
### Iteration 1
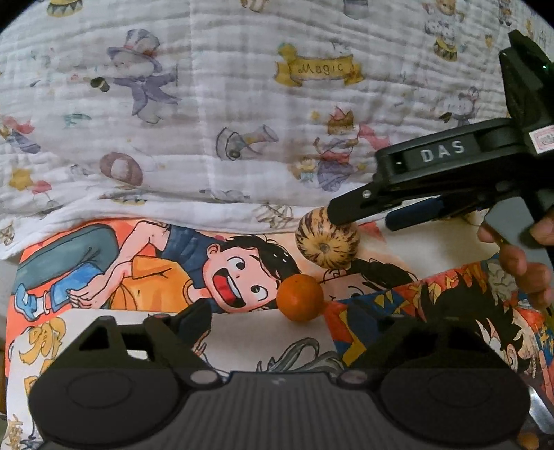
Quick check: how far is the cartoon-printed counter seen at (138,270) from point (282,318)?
About 11.6 centimetres

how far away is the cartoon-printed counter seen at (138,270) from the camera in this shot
About 17.7 centimetres

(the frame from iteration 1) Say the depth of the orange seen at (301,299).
About 16.8 centimetres


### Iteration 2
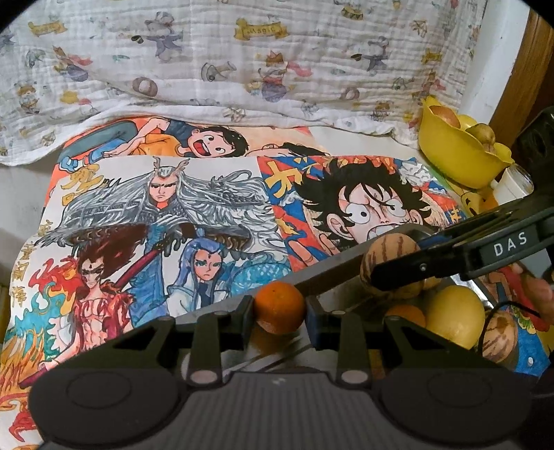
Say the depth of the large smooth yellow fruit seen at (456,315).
About 14.6 centimetres

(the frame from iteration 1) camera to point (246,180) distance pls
About 20.5 centimetres

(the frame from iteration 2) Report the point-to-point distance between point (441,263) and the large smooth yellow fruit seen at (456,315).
About 6.0 centimetres

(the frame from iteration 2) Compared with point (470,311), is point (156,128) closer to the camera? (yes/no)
No

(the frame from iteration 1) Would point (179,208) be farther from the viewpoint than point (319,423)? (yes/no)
Yes

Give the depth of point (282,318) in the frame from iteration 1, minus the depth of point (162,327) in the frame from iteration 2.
9.4 centimetres

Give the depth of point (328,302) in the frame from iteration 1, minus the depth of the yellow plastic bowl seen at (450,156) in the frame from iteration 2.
-14.3 centimetres

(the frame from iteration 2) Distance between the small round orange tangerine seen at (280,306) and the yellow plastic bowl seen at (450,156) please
About 38.2 centimetres

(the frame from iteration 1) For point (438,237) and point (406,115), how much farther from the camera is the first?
About 7.8 centimetres

